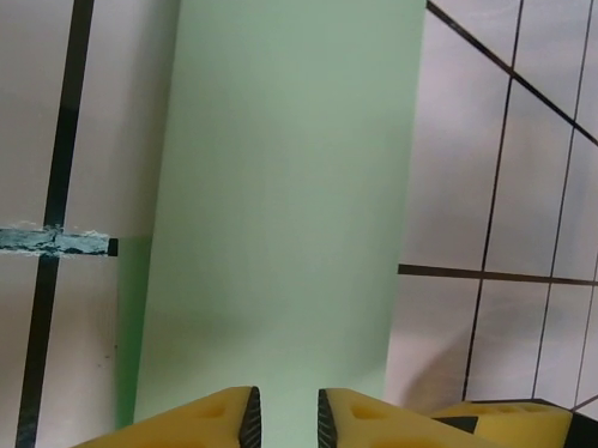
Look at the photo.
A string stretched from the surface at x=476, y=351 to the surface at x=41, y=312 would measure 20.7 cm.
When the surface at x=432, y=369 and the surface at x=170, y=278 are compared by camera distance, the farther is the surface at x=432, y=369.
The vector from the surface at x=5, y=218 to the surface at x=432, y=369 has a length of 17.9 cm.
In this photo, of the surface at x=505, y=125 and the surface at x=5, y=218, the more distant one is the surface at x=505, y=125.
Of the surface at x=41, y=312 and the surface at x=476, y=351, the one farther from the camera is the surface at x=476, y=351.
